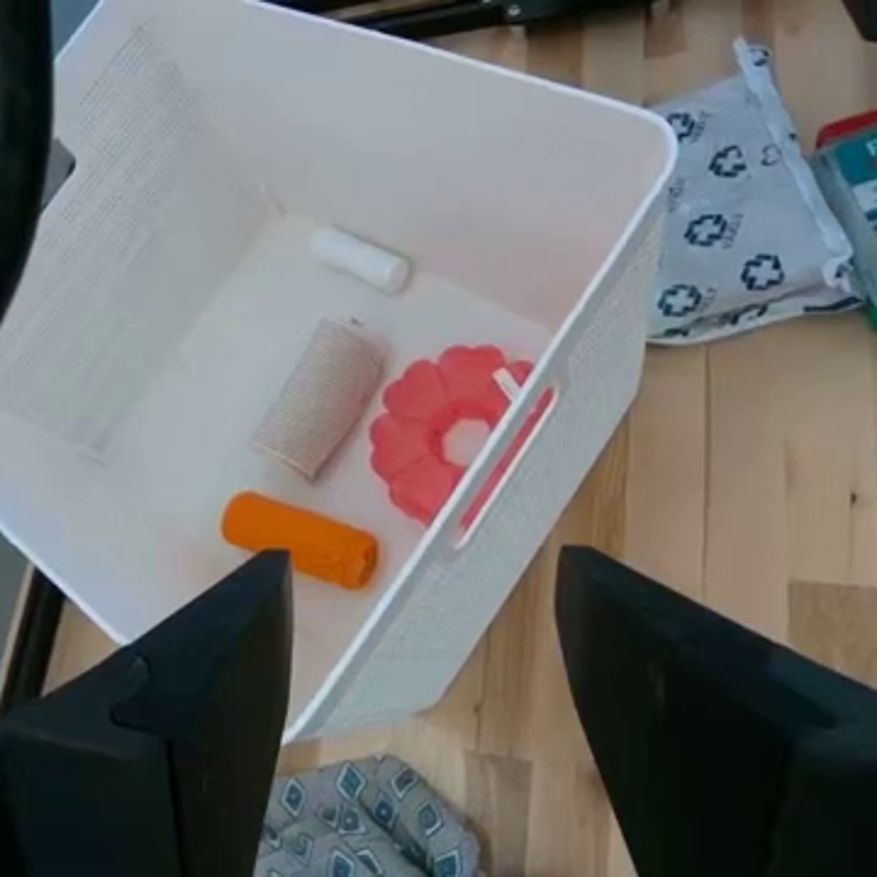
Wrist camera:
So is the orange cloth-wrapped cylinder left of the fingers, or right of them?
A) left B) right
=> A
Do I correct left or right to get aligned with the beige gauze roll?
A) right B) left
=> B
Robot self-check: advance 70 cm in gripper direction; still short of the beige gauze roll?
A) No B) Yes
=> A
How far must the end effector move forward until its tips are level with the orange cloth-wrapped cylinder?
A) 74.6 cm B) 35.4 cm
=> B
